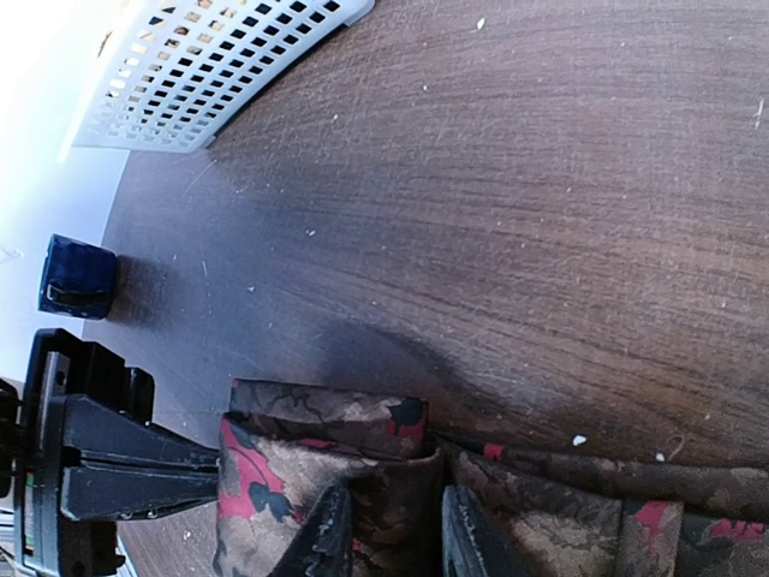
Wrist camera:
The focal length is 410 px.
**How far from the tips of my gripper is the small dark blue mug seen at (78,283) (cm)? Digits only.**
42.1

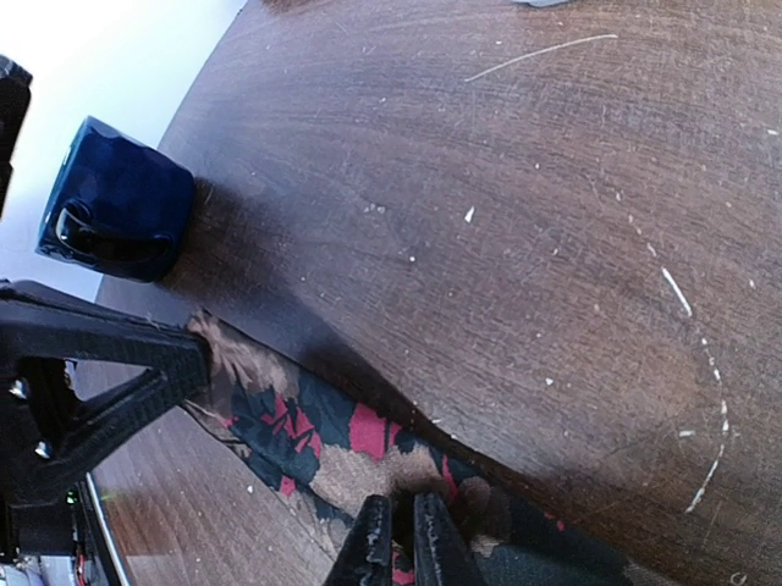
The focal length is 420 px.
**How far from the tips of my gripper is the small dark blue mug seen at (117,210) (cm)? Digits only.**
20.3

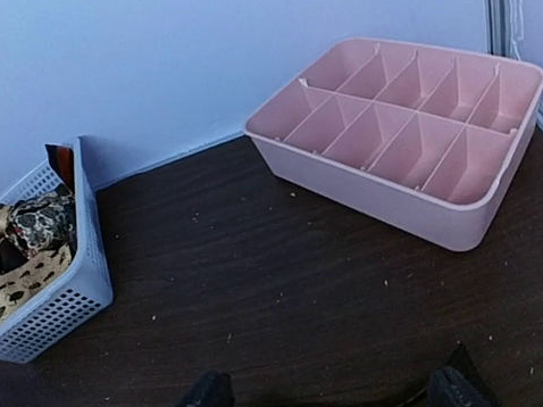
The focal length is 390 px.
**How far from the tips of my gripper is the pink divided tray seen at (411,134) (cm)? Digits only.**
35.2

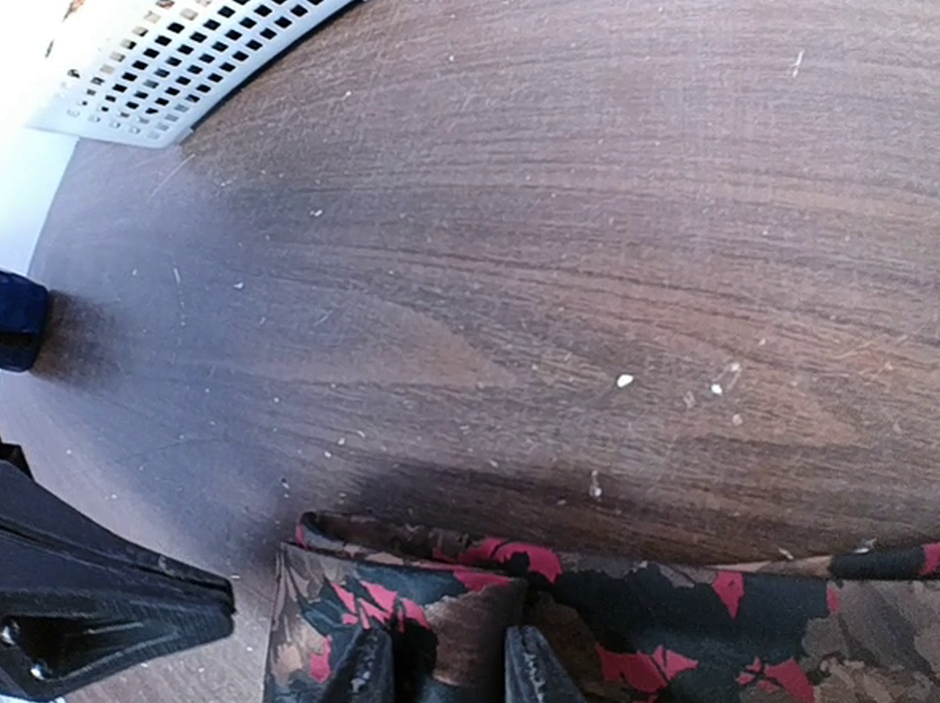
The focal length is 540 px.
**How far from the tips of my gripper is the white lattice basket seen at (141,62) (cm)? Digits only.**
27.7

